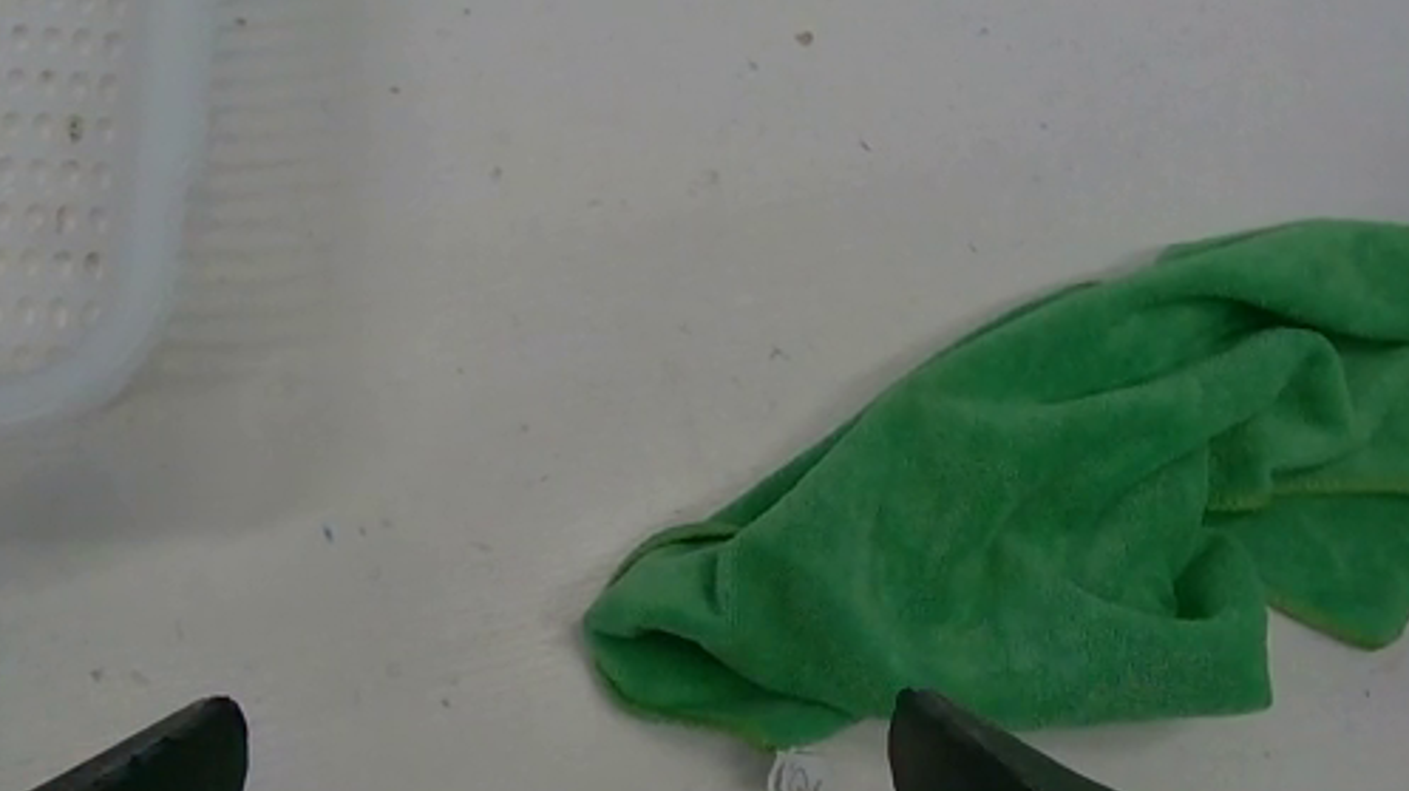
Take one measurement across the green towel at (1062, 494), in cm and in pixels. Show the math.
True size ≈ 13.1 cm
Endpoints: (1025, 310), (1107, 718)
Apparent size = √((1107 − 1025)² + (718 − 310)²) = 416 px
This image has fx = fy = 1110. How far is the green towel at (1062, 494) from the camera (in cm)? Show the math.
Depth = focal length × true size ÷ apparent size = 1110 × 13.1 ÷ 416 = 35.0 cm
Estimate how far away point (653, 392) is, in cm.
36.6
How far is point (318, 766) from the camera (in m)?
0.33
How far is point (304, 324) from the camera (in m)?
0.35
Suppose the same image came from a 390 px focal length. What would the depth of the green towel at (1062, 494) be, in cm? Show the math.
Depth = focal length × true size ÷ apparent size = 390 × 13.1 ÷ 416 = 12.3 cm
